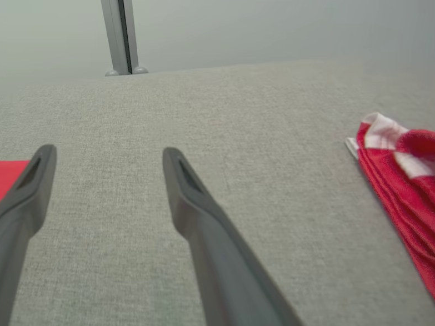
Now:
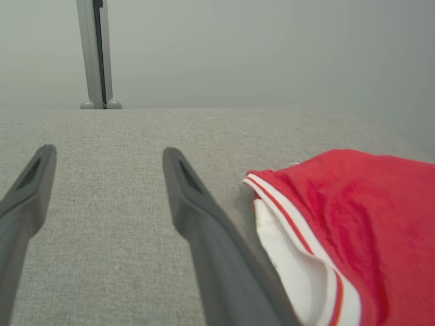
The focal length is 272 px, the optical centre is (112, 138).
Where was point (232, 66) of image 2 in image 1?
[271, 18]
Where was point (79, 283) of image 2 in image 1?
[125, 263]
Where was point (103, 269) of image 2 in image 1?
[150, 246]
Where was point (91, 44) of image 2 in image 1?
[112, 7]
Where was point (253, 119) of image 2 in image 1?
[307, 71]
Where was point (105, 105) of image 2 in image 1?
[131, 72]
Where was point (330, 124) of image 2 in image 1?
[401, 71]
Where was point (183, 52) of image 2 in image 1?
[214, 6]
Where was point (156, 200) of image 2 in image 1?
[205, 167]
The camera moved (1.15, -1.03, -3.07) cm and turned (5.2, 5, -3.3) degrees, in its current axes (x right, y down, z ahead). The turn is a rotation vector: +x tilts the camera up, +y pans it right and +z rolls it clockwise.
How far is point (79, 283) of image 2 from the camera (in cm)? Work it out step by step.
Match in image 1: (125, 263)
Lens distortion: small
Corrected for the turn = (125, 263) rotated by (-5.2, -5, 3.3) degrees = (93, 294)
Shift in x = 93 − 79 = 14 px
Pixels from centre = 93 − 112 = -19 px
Depth = (focal length × move right − pixels from centre × move ahead) / shift = (272 × 1.15 − (-19) × (-3.07)) / 14 = (312.8 − 58.33) / 14 = 254.47 / 14 = 18.2 cm
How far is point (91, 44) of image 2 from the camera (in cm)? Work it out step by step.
Match in image 1: (112, 7)
Lens distortion: small
Corrected for the turn = (112, 7) rotated by (-5.2, -5, 3.3) degrees = (95, 35)
Shift in y = 35 − 44 = -9 px, too small to triangulate
Depth by eye ≈ 64.6 cm
